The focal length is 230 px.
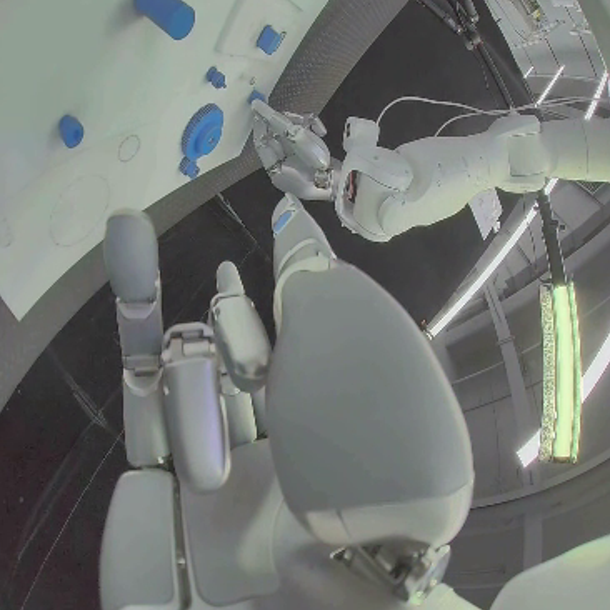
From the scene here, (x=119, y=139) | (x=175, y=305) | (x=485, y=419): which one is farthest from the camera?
(x=485, y=419)

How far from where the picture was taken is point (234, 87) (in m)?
0.22

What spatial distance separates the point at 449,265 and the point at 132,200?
1334mm

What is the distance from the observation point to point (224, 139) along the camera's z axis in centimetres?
30.1

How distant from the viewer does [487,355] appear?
7.212 ft

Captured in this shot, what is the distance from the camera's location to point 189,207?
365 mm

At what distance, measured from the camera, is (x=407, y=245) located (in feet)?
3.55

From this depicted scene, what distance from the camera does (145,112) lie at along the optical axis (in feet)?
0.45

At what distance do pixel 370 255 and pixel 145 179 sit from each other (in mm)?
1061

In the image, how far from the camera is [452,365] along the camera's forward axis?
7.679 feet

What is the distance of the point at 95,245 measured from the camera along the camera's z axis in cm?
18.0

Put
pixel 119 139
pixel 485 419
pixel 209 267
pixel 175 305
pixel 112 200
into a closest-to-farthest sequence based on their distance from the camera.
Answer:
1. pixel 119 139
2. pixel 112 200
3. pixel 175 305
4. pixel 209 267
5. pixel 485 419

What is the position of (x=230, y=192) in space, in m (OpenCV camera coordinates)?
(-0.386, -0.473, 1.084)

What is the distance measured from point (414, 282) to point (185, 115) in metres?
1.19

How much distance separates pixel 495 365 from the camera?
212.1 centimetres

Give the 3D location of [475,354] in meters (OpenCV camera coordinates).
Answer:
(2.070, 0.477, 2.257)

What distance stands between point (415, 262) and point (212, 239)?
3.376ft

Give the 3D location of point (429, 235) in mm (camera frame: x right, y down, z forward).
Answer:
(646, -285, 1051)

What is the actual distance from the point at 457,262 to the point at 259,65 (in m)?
1.25

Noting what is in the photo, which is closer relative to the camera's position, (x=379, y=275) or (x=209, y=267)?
(x=209, y=267)

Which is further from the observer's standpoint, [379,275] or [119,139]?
[379,275]

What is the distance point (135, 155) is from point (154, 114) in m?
0.04

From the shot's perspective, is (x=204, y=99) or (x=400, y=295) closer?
(x=204, y=99)
